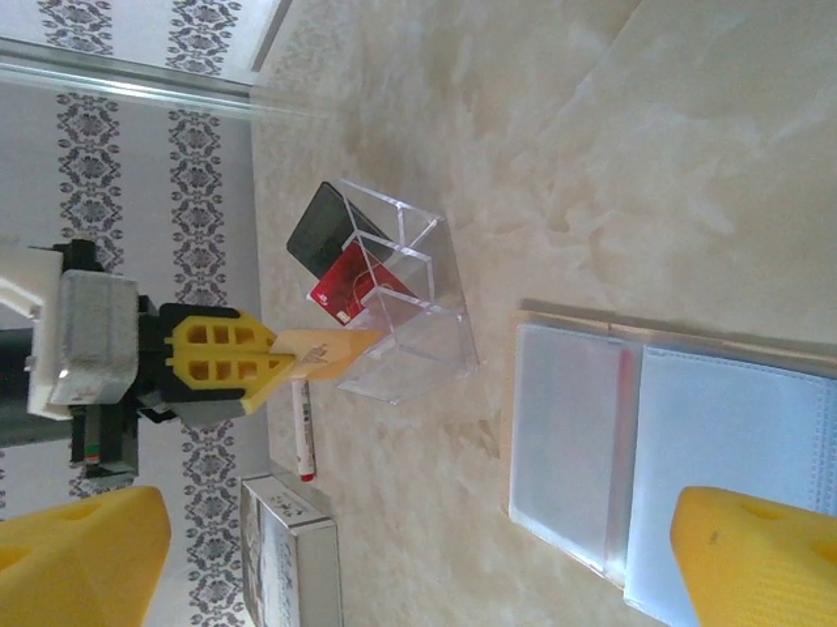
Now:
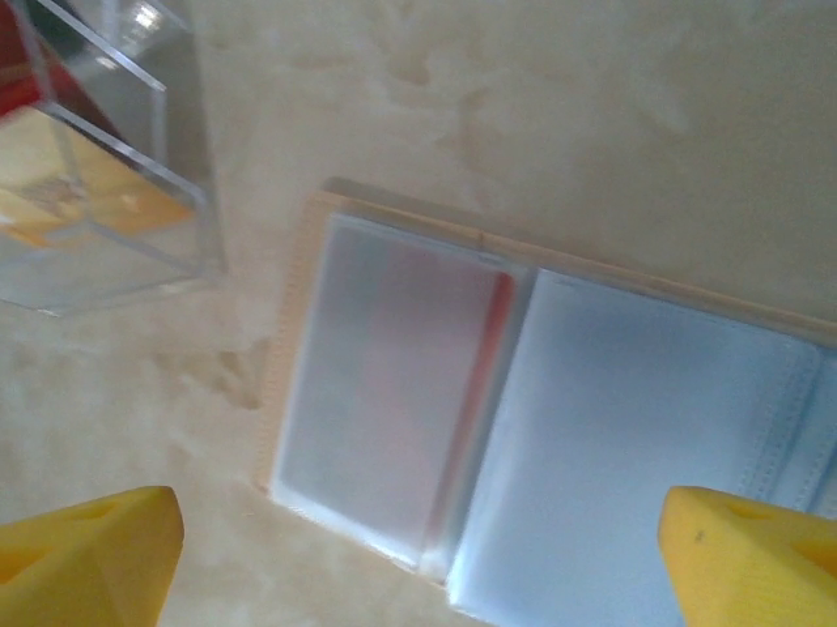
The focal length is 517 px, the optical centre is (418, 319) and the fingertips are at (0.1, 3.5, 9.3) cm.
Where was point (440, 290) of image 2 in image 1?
[587, 367]
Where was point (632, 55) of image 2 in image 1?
[686, 187]
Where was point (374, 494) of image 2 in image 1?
[571, 516]
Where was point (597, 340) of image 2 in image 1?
[687, 392]
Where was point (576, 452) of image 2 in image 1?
[688, 478]
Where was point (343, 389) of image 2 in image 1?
[542, 441]
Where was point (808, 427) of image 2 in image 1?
out of view
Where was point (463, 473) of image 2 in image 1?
[621, 499]
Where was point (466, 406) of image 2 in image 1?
[616, 448]
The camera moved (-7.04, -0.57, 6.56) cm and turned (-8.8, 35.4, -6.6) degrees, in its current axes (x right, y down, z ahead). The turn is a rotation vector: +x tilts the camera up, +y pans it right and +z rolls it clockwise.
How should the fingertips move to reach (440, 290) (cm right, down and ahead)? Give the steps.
Same point in image 1: (587, 367)
Lens distortion: small
With the camera's turn undone = (587, 367) rotated by (8.8, -35.4, 6.6) degrees = (255, 285)
Disparity in x = 255 − 440 = -185 px
Pixels from centre = 255 − 418 = -163 px
Depth = (focal length × move right − pixels from centre × move ahead) / disparity = (517 × (-7.04) − (-163) × 6.56) / (-185) = (-3639.68 − (-1069.28)) / (-185) = -2570.4 / (-185) = 13.9 cm
Right of the camera = (x − centre x) × depth / focal length = (440 − 418) × 13.9 / 517 = 0.6 cm
Down from the camera = (y − centre y) × depth / focal length = (290 − 319) × 13.9 / 517 = -0.8 cm
From the fingertips = (right, down, depth) − fingertips = (0.6, -0.8, 13.9) − (0.1, 3.5, 9.3) = (0.5, -4.3, 4.6) cm
Between the fingers? no
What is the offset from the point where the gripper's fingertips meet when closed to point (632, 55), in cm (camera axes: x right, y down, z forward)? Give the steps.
Same point in image 1: (686, 187)
Lens distortion: small
With the camera's turn undone = (686, 187) rotated by (8.8, -35.4, 6.6) degrees = (366, 129)
Disparity in x = 366 − 632 = -266 px
Pixels from centre = 366 − 418 = -52 px
Depth = (focal length × move right − pixels from centre × move ahead) / disparity = (517 × (-7.04) − (-52) × 6.56) / (-266) = (-3639.68 − (-341.12)) / (-266) = -3298.56 / (-266) = 12.4 cm
Right of the camera = (x − centre x) × depth / focal length = (632 − 418) × 12.4 / 517 = 5.1 cm
Down from the camera = (y − centre y) × depth / focal length = (55 − 319) × 12.4 / 517 = -6.3 cm
From the fingertips = (right, down, depth) − fingertips = (5.1, -6.3, 12.4) − (0.1, 3.5, 9.3) = (5.0, -9.8, 3.1) cm
Between the fingers? no
